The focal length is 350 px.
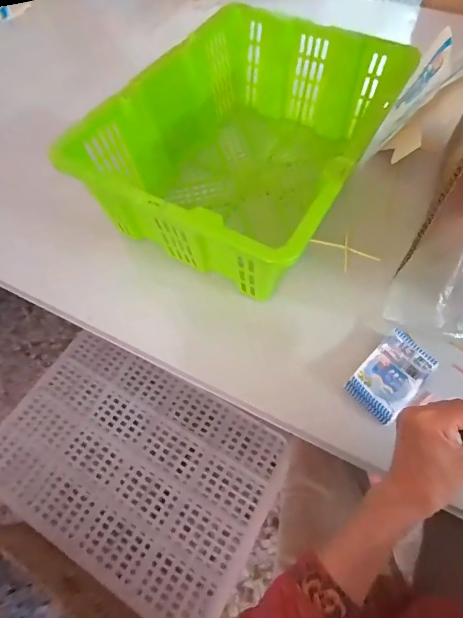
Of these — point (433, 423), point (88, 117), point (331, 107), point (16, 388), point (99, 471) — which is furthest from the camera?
point (16, 388)

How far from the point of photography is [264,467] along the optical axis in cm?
73.5

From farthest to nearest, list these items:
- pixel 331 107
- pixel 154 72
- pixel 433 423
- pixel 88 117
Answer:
pixel 331 107 > pixel 154 72 > pixel 88 117 > pixel 433 423

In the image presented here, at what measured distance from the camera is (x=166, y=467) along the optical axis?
0.733 metres

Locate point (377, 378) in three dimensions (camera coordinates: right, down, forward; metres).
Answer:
(0.183, 0.087, 0.438)

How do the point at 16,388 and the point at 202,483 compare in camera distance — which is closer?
the point at 202,483

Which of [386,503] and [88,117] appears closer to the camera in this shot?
[386,503]

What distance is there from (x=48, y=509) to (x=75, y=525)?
6.6cm

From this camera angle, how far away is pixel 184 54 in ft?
1.861

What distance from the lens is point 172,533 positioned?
0.675 meters

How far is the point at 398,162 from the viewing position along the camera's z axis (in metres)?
0.608

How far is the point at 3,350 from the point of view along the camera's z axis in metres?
1.171

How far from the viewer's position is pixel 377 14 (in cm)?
100.3

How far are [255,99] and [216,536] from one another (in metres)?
0.873

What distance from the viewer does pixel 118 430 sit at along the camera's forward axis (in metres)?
0.763

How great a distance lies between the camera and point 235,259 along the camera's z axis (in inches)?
17.40

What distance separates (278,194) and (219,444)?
524 mm

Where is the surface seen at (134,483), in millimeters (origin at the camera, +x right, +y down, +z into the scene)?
(-196, 353, 714)

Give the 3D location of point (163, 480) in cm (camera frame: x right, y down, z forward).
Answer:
(-13.8, 35.0, 72.0)

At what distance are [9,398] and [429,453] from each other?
1.155 meters

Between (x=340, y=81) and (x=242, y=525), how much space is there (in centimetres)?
84.0

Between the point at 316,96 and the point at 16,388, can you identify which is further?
the point at 16,388

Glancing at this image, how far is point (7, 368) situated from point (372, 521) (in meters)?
1.181
